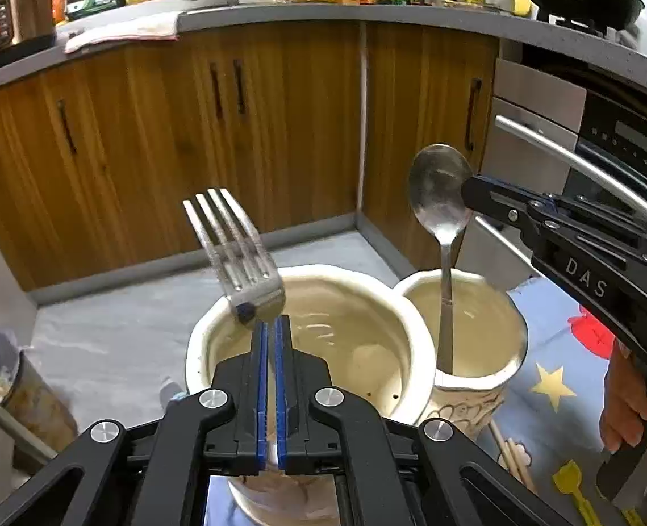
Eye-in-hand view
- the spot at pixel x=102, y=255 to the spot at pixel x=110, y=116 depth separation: 8.7 inches.
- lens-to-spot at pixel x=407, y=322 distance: 4.8 inches.
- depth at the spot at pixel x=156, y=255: 39.7 inches.
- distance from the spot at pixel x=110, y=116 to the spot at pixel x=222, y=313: 33.0 inches.
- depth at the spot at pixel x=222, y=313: 4.9 inches.
